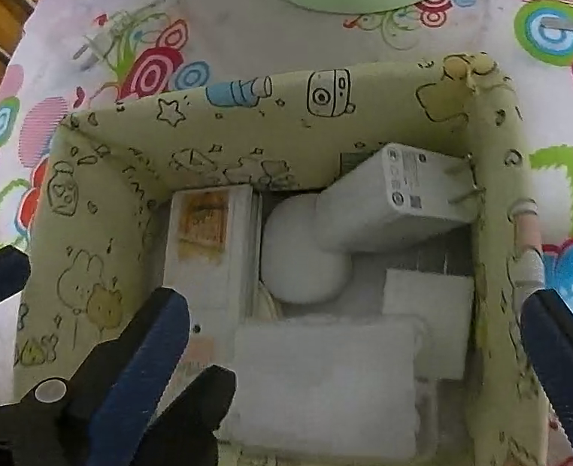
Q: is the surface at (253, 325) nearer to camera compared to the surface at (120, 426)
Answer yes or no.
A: no
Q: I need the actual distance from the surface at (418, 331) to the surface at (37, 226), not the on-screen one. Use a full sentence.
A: The Euclidean distance from the surface at (418, 331) to the surface at (37, 226) measures 16.3 centimetres.
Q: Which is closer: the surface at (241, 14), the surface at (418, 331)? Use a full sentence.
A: Between the surface at (241, 14) and the surface at (418, 331), the lens is nearest to the surface at (418, 331).
